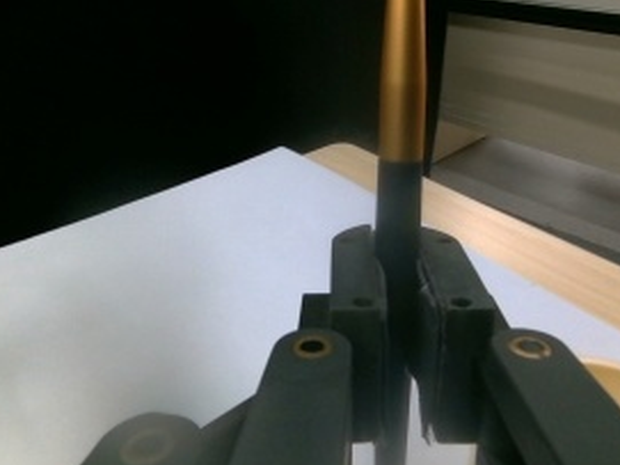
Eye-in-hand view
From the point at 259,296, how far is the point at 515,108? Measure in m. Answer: roughly 1.407 m
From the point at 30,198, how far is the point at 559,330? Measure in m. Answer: roughly 0.765 m
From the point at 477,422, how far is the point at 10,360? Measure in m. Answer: roughly 0.413 m
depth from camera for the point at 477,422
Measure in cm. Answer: Roughly 7.9 cm.
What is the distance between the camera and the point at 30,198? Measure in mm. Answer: Its depth is about 796 mm.
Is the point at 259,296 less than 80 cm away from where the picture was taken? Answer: Yes
